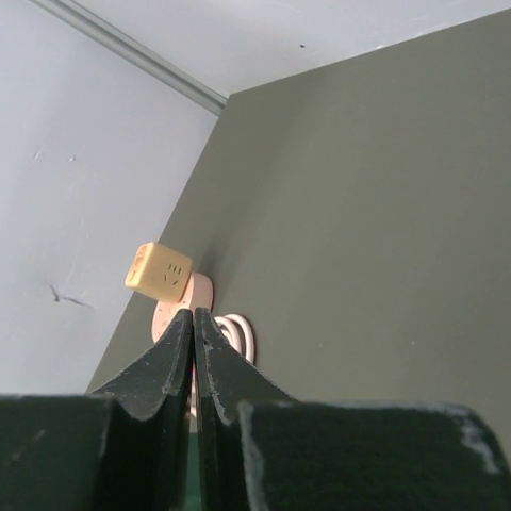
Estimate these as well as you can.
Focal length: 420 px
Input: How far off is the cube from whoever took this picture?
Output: 48.3cm
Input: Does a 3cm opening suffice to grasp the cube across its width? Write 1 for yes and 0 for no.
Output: 0
